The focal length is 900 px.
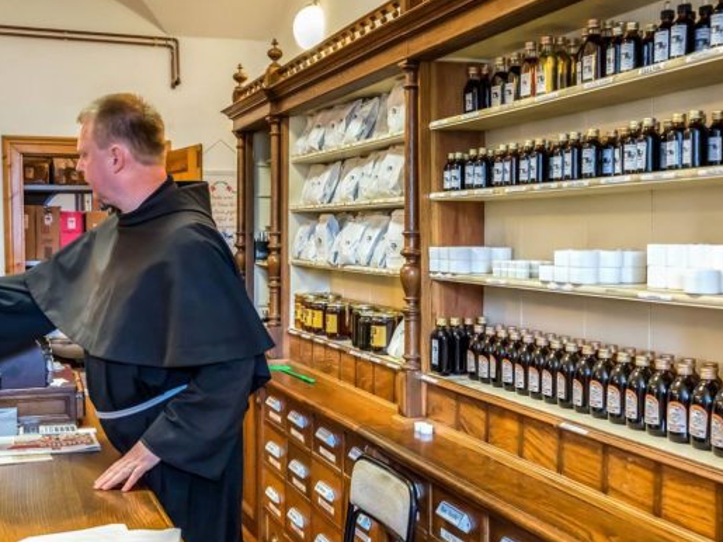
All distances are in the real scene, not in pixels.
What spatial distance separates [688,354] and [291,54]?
13.8ft

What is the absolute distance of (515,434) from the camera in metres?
2.56

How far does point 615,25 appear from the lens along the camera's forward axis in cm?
231

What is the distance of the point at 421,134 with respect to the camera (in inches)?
120

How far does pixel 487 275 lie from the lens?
2.85 m

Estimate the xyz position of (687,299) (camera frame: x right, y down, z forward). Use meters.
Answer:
(0.70, 0.06, 1.96)

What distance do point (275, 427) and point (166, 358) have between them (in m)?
2.05

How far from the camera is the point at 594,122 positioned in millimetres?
2591

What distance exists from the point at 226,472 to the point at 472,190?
3.90 ft

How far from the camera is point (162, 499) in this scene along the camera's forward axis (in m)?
2.12

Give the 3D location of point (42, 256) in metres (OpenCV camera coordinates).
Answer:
(-2.08, -0.09, 5.84)

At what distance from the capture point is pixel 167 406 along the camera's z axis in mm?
2088

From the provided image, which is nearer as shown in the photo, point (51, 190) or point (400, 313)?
point (400, 313)

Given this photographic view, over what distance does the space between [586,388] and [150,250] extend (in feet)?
3.85

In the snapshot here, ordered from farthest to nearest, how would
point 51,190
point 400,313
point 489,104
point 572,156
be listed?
1. point 51,190
2. point 400,313
3. point 489,104
4. point 572,156

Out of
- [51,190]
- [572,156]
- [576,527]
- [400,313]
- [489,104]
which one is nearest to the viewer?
[576,527]

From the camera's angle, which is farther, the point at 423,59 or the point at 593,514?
the point at 423,59

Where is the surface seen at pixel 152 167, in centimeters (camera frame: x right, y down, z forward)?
(-53, -26, 230)

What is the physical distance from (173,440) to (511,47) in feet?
5.39

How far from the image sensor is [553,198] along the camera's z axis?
111 inches

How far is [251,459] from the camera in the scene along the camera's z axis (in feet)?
14.7

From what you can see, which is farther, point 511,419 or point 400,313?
point 400,313

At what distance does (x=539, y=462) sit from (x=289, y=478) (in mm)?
1701
